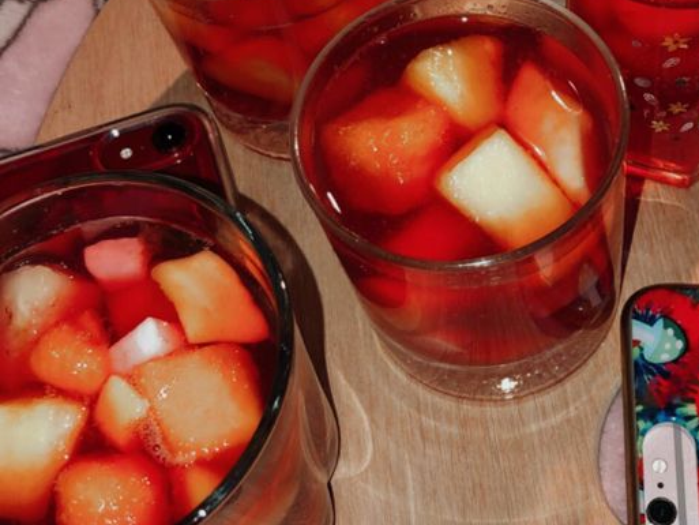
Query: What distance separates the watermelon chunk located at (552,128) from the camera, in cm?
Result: 52.8 cm.
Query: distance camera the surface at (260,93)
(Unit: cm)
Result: 58.1 cm.
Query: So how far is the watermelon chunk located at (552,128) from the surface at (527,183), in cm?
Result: 1.8 cm.
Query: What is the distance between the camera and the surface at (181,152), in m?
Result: 0.576 m.
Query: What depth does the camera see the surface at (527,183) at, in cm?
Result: 51.7 cm.
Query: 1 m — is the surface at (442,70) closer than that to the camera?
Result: Yes.
